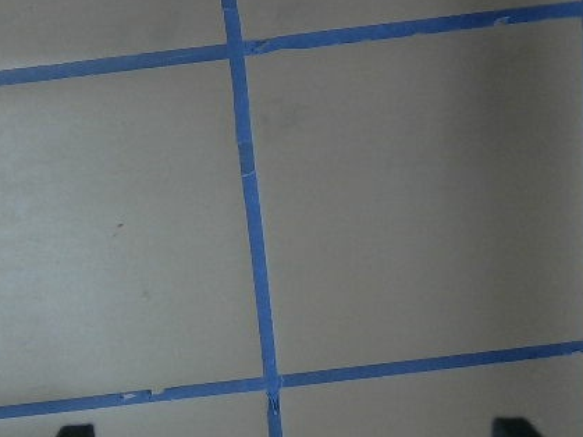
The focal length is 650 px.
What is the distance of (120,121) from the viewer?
429 millimetres

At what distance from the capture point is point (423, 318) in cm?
48.0

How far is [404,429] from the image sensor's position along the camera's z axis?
1.634ft

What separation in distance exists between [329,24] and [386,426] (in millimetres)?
296

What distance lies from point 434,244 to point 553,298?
0.098 m

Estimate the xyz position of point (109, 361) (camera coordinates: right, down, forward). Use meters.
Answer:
(-0.133, 0.104, 0.465)

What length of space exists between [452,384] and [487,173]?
0.159 meters

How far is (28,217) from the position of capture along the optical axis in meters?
0.437

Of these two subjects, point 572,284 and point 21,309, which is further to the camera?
point 572,284

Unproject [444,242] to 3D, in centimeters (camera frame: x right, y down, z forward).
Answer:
(10.8, 1.7, 46.9)

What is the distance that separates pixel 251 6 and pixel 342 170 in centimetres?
12.6

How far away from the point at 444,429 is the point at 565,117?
24.3 centimetres

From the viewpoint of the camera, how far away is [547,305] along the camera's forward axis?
1.597 ft

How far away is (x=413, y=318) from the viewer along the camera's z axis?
48.0 centimetres

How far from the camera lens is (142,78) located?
0.425m

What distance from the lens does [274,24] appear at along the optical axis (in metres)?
0.425

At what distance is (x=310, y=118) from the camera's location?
441 millimetres

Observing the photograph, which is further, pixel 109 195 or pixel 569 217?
pixel 569 217

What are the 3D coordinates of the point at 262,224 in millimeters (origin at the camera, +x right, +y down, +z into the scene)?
(-21, 4, 454)

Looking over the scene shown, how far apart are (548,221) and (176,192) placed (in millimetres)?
264
